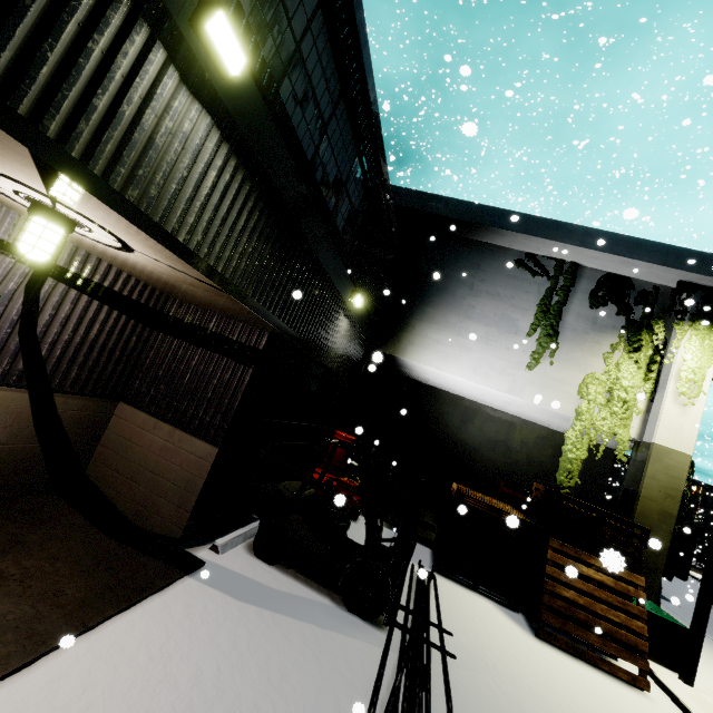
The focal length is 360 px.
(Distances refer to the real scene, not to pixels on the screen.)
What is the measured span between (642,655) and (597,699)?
6.31 ft

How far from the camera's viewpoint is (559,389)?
11234 millimetres

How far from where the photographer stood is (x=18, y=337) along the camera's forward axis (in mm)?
4219

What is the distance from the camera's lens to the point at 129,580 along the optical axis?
4.12 metres

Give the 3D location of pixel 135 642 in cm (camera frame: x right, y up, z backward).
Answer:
(-212, -274, -342)

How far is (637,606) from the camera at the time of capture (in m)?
7.25

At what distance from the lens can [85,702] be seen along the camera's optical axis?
2742 mm

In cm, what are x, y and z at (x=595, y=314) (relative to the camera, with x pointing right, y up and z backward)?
(771, 135, -1151)

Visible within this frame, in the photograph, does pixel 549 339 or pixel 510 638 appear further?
pixel 549 339

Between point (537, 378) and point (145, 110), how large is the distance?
11.7 m

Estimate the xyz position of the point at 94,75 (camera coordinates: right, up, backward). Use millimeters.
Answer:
(-1742, 1868, -2367)

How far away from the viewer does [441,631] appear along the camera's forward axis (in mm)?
5629

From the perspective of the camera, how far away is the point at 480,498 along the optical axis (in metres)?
8.93

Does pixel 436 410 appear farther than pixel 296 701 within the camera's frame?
Yes

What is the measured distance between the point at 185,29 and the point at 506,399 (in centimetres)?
1228

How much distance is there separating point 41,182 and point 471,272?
12144 millimetres

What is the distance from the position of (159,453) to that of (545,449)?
14.2m

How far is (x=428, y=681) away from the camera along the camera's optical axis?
171 inches

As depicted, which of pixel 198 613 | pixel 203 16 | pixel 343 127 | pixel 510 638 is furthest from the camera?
pixel 510 638

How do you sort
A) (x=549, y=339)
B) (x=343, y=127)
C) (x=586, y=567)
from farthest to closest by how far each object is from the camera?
(x=549, y=339) → (x=586, y=567) → (x=343, y=127)

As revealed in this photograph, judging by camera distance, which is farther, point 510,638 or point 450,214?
point 450,214

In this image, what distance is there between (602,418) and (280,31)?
12008mm

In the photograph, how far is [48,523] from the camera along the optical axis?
456cm
